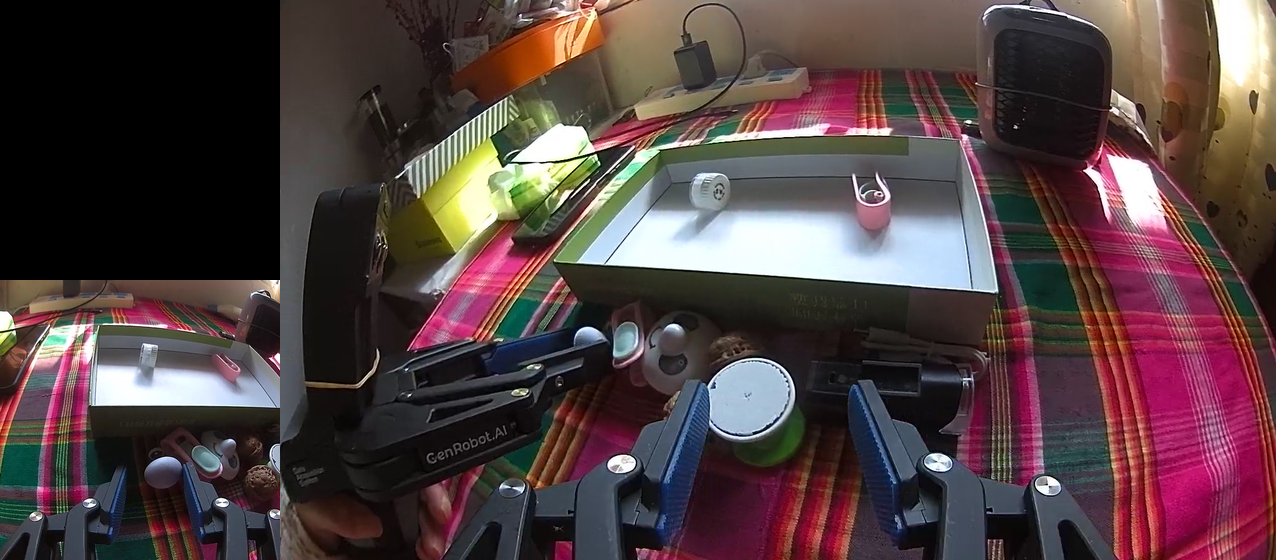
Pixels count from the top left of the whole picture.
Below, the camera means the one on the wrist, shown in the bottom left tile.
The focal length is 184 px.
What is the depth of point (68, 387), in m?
0.17
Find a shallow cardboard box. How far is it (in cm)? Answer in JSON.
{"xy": [184, 424], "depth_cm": 14.5}
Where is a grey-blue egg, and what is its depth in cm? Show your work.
Location: (163, 472)
Endpoints: (145, 479), (182, 467)
Span in the image = √((182 − 145)² + (479 − 467)²) = 39 px
Real span ≈ 2.5 cm
Distance from the camera = focal length × real span / span in the image = 184 × 2.5 / 39 = 11.8 cm
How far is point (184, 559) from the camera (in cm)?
9.5
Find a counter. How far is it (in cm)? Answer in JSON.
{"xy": [5, 457], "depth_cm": 11.1}
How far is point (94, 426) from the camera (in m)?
0.13
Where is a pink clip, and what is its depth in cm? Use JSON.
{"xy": [226, 366], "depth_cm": 22.7}
